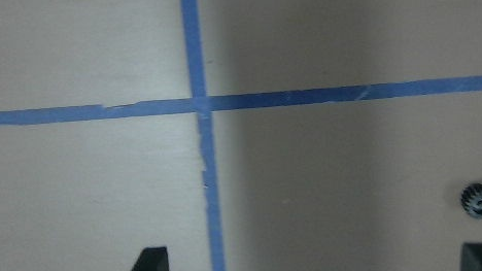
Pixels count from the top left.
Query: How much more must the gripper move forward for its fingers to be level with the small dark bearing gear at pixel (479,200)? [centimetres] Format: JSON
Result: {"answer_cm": 16}
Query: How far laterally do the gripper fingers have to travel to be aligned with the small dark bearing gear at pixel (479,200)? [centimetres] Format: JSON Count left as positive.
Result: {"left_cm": -13}
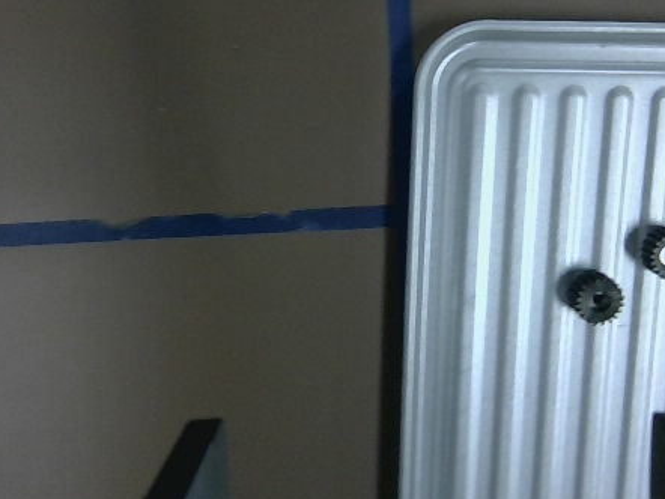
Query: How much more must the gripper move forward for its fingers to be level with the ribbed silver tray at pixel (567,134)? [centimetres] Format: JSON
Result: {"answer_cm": 15}
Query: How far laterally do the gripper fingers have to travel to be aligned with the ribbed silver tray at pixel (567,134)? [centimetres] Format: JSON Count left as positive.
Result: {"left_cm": -7}
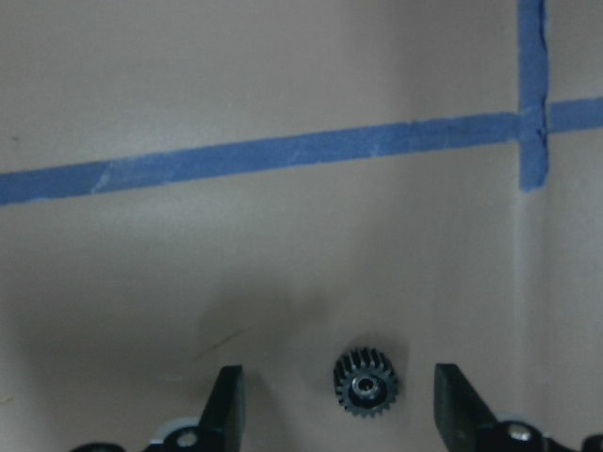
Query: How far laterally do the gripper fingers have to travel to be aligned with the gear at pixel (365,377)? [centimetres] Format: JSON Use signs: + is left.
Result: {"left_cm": -1}
